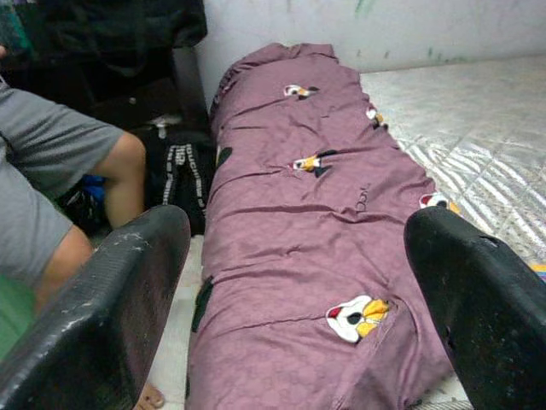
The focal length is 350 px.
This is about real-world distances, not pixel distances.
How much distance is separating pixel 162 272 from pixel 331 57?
4.499ft

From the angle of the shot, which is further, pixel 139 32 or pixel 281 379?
pixel 139 32

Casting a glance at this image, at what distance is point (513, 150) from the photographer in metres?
0.81

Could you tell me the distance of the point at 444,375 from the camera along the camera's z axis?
0.36m

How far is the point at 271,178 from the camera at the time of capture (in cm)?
77.6

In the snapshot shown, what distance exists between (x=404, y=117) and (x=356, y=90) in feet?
0.71

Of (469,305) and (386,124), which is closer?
(469,305)

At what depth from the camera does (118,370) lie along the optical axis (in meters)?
0.06

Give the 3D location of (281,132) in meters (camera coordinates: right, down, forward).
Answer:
(0.021, -0.195, 0.956)

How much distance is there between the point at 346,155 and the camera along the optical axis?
2.669ft

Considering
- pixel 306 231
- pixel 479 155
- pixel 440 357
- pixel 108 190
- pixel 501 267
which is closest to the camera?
pixel 501 267

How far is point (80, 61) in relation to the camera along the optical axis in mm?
1004

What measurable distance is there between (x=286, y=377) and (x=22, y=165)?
28.74 inches

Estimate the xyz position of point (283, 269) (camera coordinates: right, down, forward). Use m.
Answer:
(0.014, 0.100, 0.532)

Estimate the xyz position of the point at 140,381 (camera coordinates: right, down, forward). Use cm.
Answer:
(-2.8, 3.7, 7.2)

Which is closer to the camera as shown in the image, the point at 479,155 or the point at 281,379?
the point at 281,379

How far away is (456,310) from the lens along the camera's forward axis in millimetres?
76

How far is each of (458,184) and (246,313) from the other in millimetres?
522

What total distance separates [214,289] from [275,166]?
0.36 m

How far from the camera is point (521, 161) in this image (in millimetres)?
768

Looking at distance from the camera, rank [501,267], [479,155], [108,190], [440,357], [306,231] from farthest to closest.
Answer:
[108,190] > [479,155] > [306,231] > [440,357] > [501,267]

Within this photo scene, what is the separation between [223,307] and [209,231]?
0.703 ft

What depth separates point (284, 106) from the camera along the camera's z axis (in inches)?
42.52
